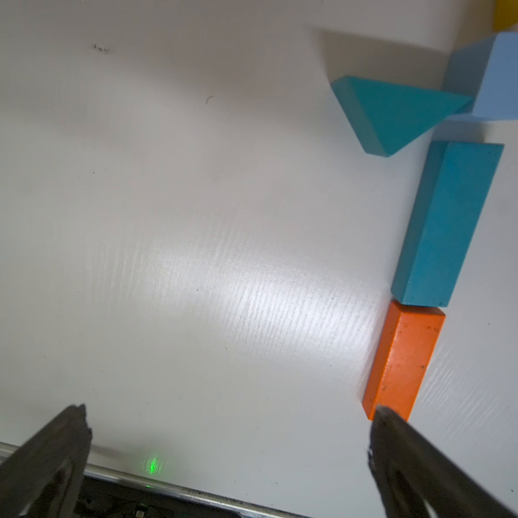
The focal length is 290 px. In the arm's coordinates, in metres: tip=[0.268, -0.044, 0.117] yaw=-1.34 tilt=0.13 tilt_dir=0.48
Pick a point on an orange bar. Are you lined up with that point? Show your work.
Orange bar: at (412, 326)
Spot straight below the gripper: (234, 279)
Offset right in the picture ≈ 0.115 m
Offset up in the picture ≈ -0.023 m
Picture right, in the arm's axes = (cos(yaw), sin(yaw)) = (cos(-1.34), sin(-1.34)) = (0.229, -0.973)
Picture up, in the arm's axes = (-sin(yaw), cos(yaw)) = (0.973, 0.229)
Move = offset right × picture right + offset up × picture up = 0.115 × (0.229, -0.973) + (-0.023) × (0.973, 0.229) = (0.004, -0.117) m
Goal = tip + move = (0.268, -0.044) + (0.004, -0.117) = (0.272, -0.161) m
Distance to move = √(0.004² + (-0.117)²) = 0.117 m
Lined up (within 0.02 m)? 0.117 ≥ 0.02, so no
